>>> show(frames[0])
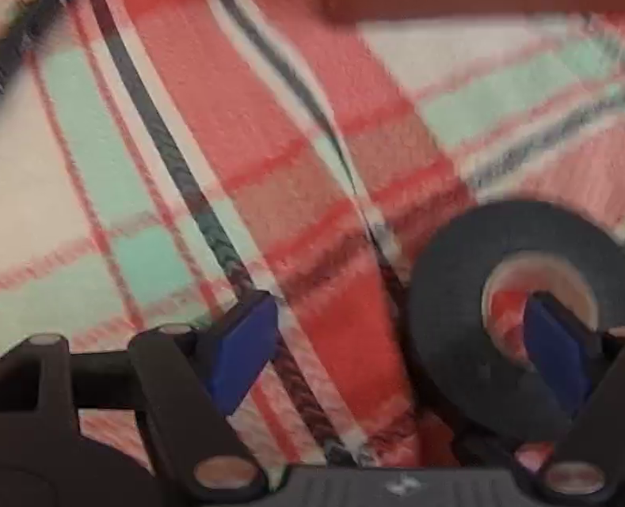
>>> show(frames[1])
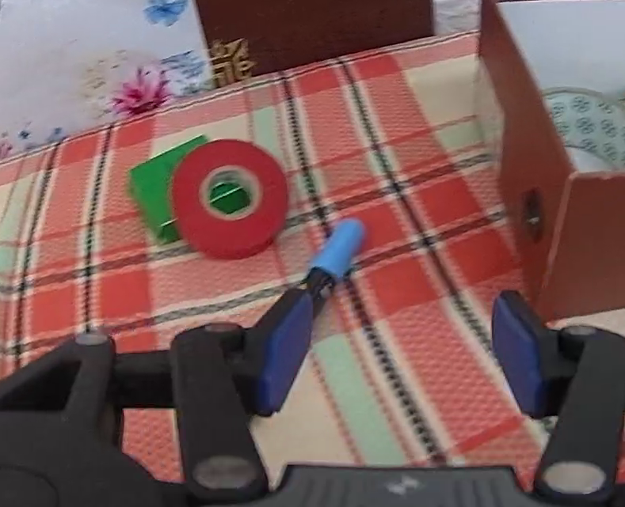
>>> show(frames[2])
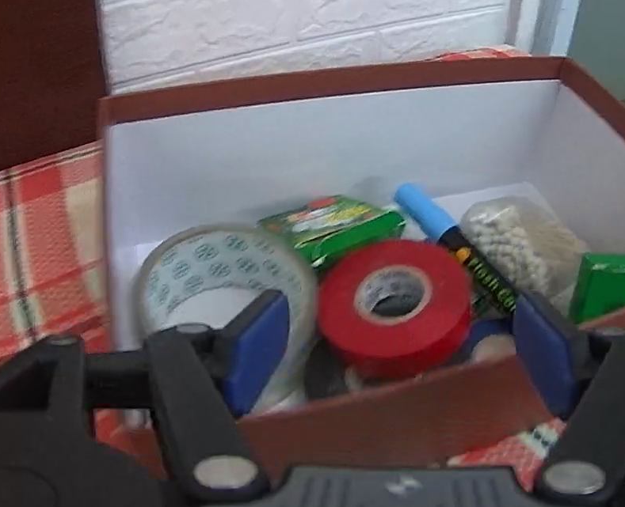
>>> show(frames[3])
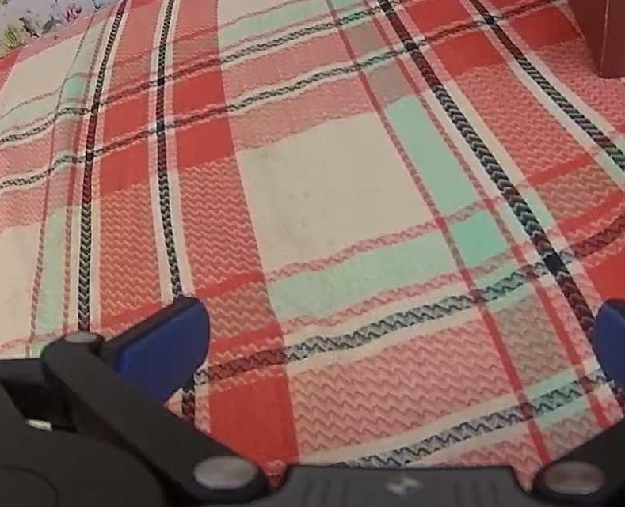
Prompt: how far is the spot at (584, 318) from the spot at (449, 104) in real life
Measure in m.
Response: 0.129m

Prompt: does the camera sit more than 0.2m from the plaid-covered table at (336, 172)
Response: yes

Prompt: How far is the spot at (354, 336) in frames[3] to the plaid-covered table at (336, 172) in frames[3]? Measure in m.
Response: 0.084m

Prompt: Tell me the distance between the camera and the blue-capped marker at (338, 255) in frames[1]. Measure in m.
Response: 0.309m

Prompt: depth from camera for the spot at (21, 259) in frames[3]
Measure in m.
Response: 0.289m

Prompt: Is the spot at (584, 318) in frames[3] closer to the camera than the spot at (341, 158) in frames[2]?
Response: yes

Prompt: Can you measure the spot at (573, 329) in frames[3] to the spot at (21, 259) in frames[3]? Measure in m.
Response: 0.264m

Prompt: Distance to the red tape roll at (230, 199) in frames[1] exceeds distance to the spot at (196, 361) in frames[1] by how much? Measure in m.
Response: 0.245m

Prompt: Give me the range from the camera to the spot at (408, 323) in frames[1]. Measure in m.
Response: 0.286m

